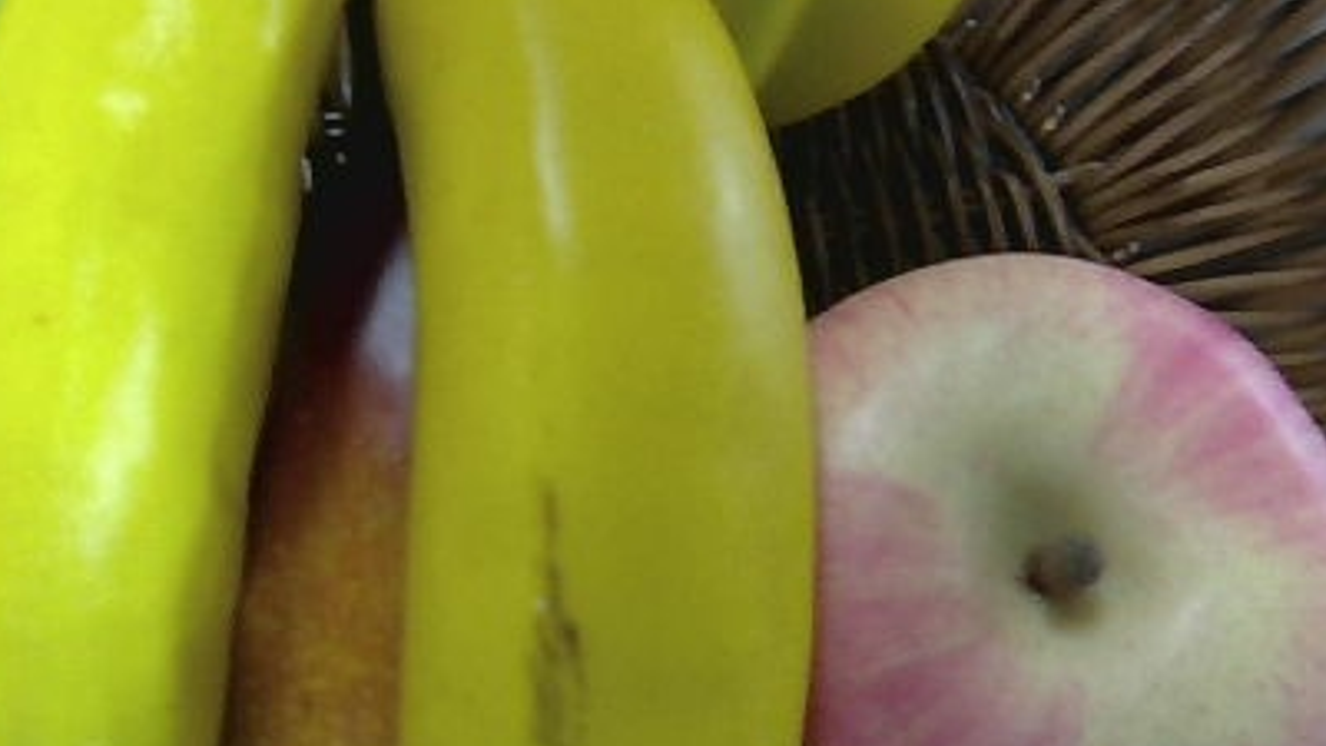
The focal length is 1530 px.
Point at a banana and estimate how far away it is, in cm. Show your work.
Pixel: (614, 512)
Edge pixels: (412, 505), (810, 509)
Apparent size = √((810 − 412)² + (509 − 505)²) = 398 px
True size ≈ 4.0 cm
Distance = focal length × true size ÷ apparent size = 1530 × 4.0 ÷ 398 = 15.4 cm
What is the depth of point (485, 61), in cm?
16.3
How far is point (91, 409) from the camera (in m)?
0.156
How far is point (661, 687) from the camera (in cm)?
14.6
